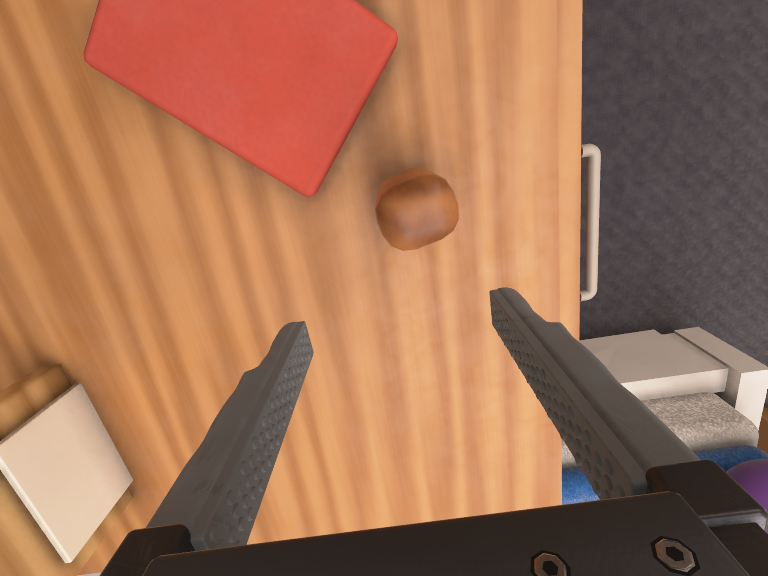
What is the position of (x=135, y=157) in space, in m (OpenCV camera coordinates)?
(-0.242, -0.127, 0.367)

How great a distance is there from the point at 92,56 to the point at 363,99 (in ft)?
0.743

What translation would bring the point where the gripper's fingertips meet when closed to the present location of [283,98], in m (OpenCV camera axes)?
(-0.093, -0.178, 0.156)

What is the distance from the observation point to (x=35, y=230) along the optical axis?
393mm

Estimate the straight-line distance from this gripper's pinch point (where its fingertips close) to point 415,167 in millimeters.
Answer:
243

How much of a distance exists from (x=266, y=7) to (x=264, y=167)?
0.123m

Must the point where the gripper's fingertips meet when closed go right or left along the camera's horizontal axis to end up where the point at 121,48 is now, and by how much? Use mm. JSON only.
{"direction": "left", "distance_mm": 223}

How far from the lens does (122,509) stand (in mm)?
500

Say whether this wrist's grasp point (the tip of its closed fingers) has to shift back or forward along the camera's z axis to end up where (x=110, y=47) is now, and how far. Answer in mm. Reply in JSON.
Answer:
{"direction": "forward", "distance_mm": 143}

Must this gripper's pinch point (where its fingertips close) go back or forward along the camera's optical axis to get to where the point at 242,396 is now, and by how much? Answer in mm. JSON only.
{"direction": "back", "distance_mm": 51}

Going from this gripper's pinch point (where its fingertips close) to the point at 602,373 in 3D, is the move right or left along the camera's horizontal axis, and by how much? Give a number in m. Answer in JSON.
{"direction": "right", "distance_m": 0.050}

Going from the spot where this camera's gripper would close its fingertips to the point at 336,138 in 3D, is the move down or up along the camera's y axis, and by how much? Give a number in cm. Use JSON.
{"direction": "up", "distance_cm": 14.8}

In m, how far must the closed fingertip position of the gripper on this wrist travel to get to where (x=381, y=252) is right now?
0.239

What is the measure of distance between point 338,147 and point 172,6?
165 millimetres

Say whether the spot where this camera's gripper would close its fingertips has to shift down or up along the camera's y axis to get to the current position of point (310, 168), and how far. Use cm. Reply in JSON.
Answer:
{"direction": "up", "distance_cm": 12.4}

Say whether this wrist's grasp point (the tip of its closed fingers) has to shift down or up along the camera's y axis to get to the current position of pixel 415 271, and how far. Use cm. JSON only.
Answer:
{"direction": "up", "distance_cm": 3.3}

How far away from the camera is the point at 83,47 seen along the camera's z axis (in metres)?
0.334

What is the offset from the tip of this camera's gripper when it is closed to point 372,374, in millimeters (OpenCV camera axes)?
(-20, 89, 286)

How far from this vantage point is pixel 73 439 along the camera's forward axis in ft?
1.430

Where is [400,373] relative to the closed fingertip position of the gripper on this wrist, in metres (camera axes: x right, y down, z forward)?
(0.013, 0.088, 0.285)
